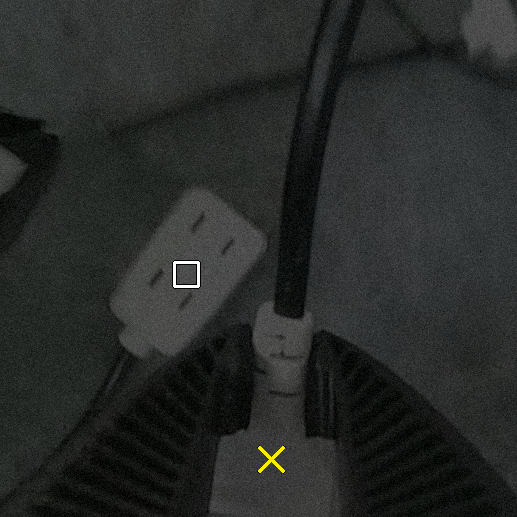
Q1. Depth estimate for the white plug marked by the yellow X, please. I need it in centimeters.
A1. 13.4

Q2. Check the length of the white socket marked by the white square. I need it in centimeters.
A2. 5.9

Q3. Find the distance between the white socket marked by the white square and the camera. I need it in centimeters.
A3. 21.8

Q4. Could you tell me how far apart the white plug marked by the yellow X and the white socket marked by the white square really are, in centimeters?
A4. 9.6

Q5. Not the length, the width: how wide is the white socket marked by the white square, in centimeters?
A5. 3.0

